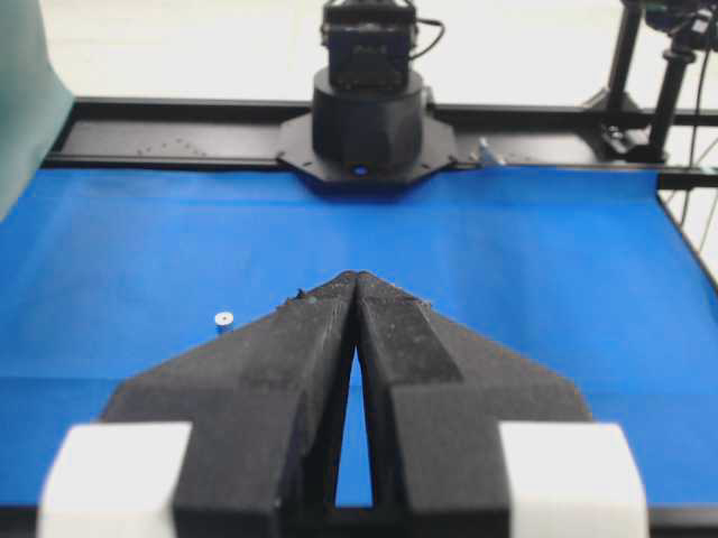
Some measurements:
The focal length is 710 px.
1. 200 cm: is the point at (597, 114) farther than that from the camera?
no
